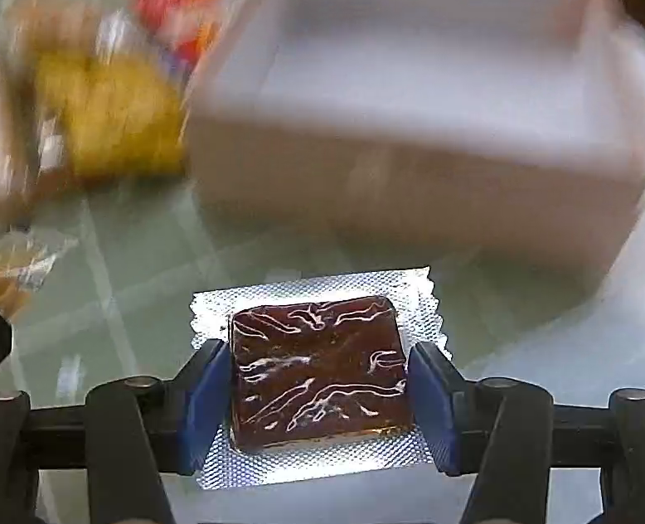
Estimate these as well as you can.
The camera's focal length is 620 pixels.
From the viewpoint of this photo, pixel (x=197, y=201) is 0.302m away.
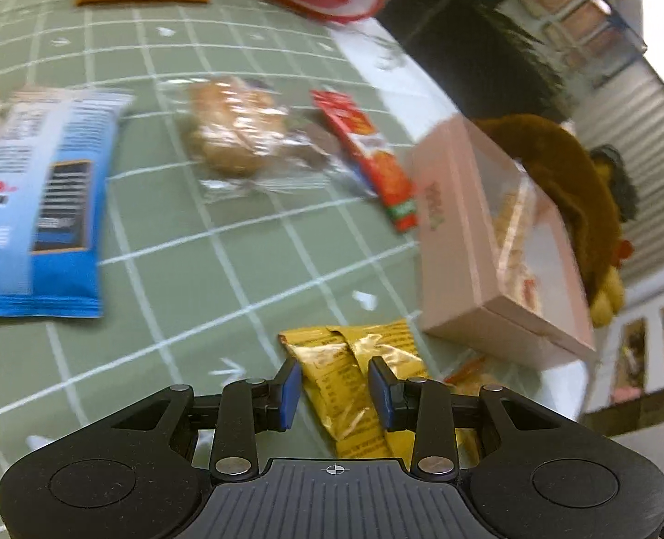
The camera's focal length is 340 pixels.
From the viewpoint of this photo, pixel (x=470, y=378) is 0.224m away.
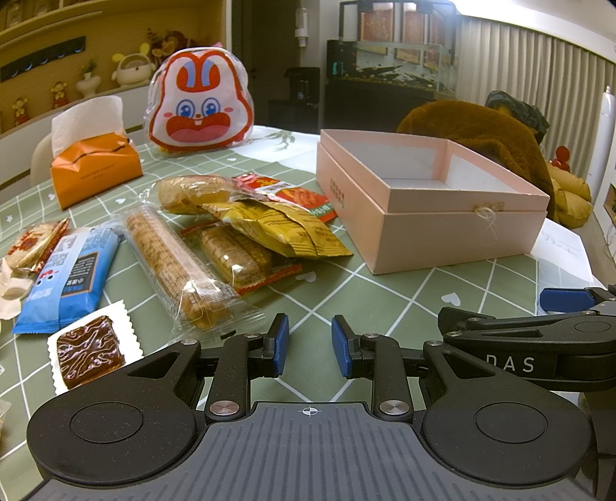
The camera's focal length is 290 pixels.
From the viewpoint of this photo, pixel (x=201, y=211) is 0.218m away.
